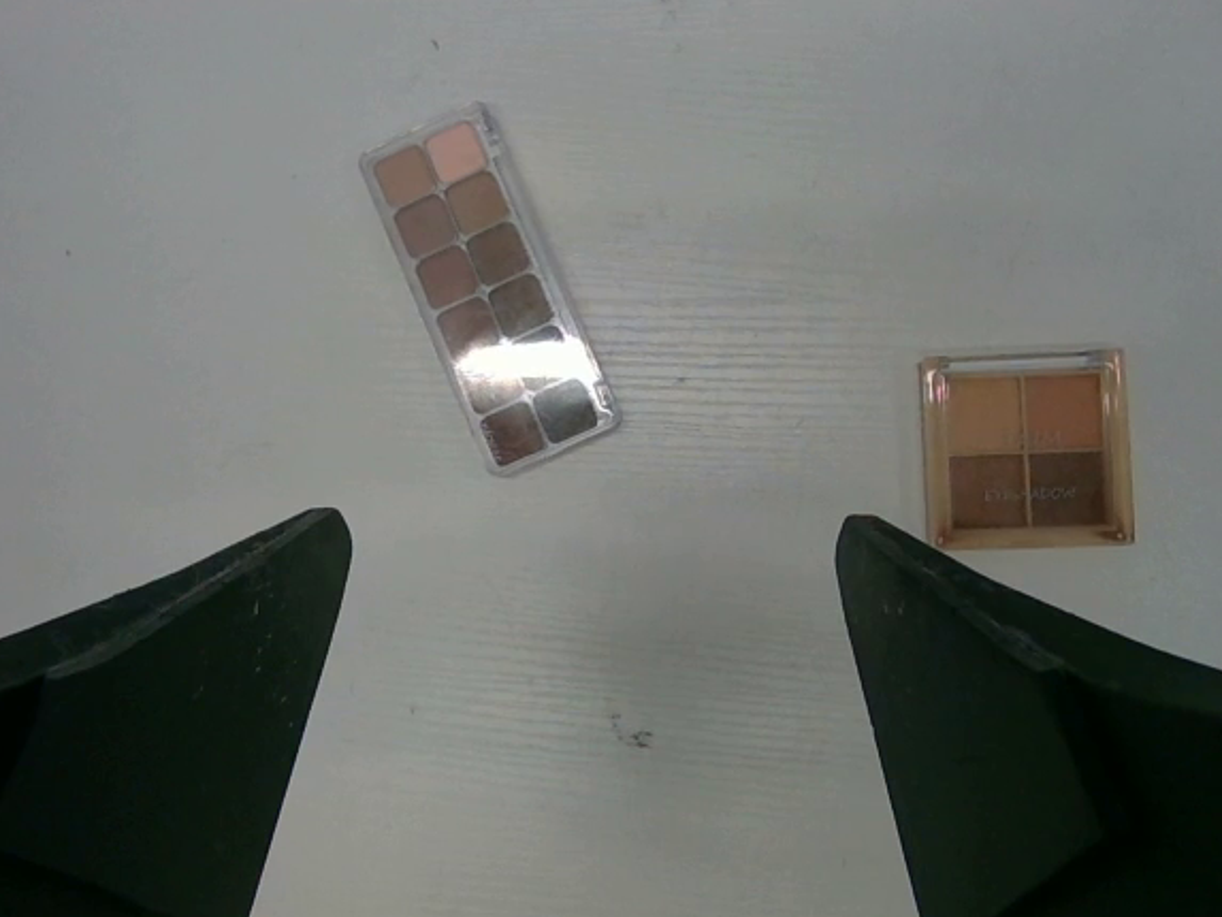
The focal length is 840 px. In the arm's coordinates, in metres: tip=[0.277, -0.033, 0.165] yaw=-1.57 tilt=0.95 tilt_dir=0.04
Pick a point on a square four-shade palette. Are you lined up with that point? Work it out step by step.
Square four-shade palette: pixel (1026, 448)
Going straight down, the gripper lands at: (630, 509)
Error right in the picture ≈ 0.136 m
Error up in the picture ≈ 0.022 m
Picture right, in the arm's axes = (cos(yaw), sin(yaw)) = (cos(-1.57), sin(-1.57)) = (0.001, -1.000)
Picture up, in the arm's axes = (-sin(yaw), cos(yaw)) = (1.000, 0.001)
Move = error right × picture right + error up × picture up = 0.136 × (0.001, -1.000) + 0.022 × (1.000, 0.001) = (0.022, -0.136) m
New position = tip + move = (0.277, -0.033) + (0.022, -0.136) = (0.299, -0.169) m
Distance to move = √(0.022² + (-0.136)²) = 0.138 m
Lined up (within 0.02 m)? 0.138 ≥ 0.02, so no
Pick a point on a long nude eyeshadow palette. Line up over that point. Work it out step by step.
Long nude eyeshadow palette: pixel (487, 286)
Going straight down, the gripper lands at: (630, 509)
Error right in the picture ≈ -0.053 m
Error up in the picture ≈ 0.080 m
Picture right, in the arm's axes = (cos(yaw), sin(yaw)) = (cos(-1.57), sin(-1.57)) = (0.001, -1.000)
Picture up, in the arm's axes = (-sin(yaw), cos(yaw)) = (1.000, 0.001)
Move = error right × picture right + error up × picture up = -0.053 × (0.001, -1.000) + 0.080 × (1.000, 0.001) = (0.080, 0.053) m
New position = tip + move = (0.277, -0.033) + (0.080, 0.053) = (0.357, 0.020) m
Distance to move = √(0.080² + 0.053²) = 0.096 m
Lined up before moving (within 0.02 m)? 0.096 ≥ 0.02, so no
